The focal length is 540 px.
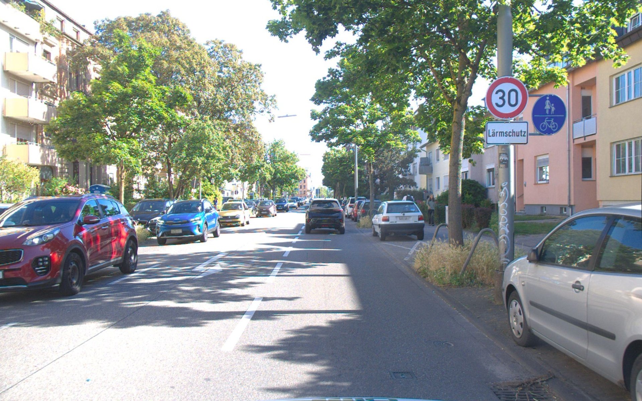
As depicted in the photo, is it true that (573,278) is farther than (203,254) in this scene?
No

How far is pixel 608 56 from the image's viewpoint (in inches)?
356

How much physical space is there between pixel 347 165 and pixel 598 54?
187 ft

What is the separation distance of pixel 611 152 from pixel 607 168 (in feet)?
2.60

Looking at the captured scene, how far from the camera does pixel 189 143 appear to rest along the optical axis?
34684 mm

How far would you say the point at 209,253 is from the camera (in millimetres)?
14969

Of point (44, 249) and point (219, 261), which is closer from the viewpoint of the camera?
point (44, 249)

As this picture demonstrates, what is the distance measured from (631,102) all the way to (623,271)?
2318 cm

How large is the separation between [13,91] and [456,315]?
35428 millimetres

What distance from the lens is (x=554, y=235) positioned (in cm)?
513

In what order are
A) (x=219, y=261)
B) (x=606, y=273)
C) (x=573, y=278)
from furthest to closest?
(x=219, y=261) → (x=573, y=278) → (x=606, y=273)

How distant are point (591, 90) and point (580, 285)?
92.9 feet

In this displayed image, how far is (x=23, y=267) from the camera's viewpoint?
8.30 metres

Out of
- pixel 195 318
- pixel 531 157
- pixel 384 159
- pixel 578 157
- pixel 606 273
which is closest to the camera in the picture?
pixel 606 273

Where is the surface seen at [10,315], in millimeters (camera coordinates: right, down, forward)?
(-4270, 1527, 7312)

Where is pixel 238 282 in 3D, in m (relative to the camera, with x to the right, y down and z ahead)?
(-1.60, 1.48, 9.81)

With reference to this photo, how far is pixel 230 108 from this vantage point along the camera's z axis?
42566 millimetres

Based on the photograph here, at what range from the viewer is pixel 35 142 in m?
36.7

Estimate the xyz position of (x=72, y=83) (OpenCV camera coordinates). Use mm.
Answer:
(-19750, -8433, 41994)

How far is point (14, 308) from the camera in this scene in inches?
310

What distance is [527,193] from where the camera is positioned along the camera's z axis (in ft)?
117

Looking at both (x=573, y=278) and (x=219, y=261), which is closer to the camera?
(x=573, y=278)

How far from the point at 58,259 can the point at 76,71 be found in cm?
3418
